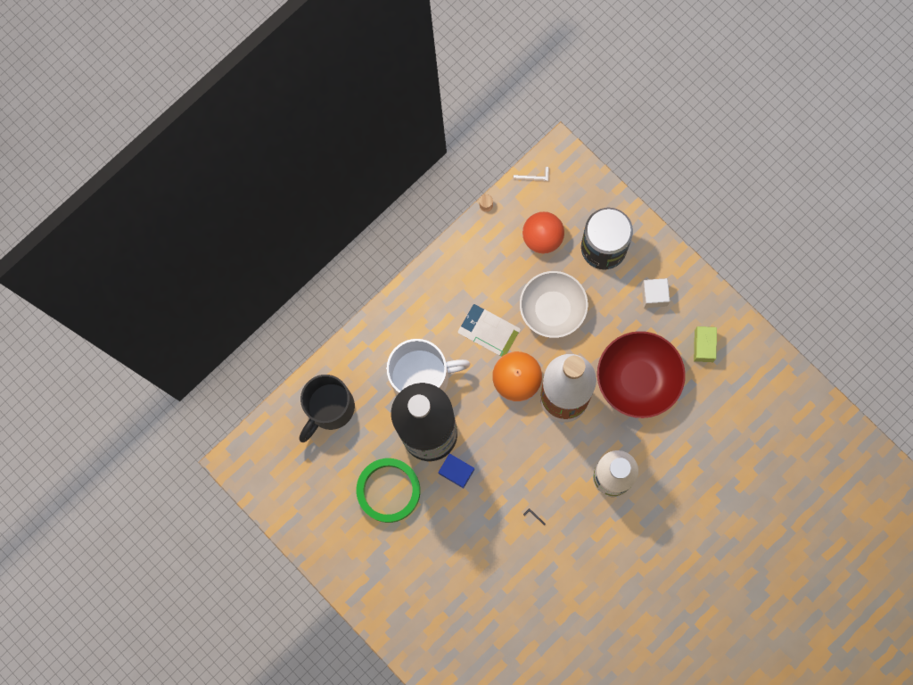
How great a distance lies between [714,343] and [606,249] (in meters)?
0.23

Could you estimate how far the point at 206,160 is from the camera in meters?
2.24

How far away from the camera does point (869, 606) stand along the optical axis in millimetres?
2171

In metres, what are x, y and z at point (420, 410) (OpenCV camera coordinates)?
(-0.049, 0.093, 1.932)

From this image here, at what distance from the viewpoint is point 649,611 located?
217.9 centimetres

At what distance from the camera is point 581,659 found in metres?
2.17

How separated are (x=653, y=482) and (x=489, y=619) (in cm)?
33.3

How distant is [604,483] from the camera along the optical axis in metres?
2.11

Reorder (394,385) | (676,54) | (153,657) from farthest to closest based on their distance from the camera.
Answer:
(676,54) > (153,657) > (394,385)

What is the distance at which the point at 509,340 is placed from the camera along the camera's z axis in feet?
7.42

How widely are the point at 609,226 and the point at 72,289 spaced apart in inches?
33.25

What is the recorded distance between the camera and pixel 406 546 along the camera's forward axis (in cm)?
220.8

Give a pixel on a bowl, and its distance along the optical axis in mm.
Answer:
[641,375], 2243 mm

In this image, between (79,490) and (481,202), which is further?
(79,490)

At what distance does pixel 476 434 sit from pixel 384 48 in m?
0.71

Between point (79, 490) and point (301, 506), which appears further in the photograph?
point (79, 490)

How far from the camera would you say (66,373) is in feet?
10.44

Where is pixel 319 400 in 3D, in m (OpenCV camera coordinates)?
(-0.217, 0.092, 2.250)

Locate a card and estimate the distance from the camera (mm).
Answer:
(489, 330), 2266 mm
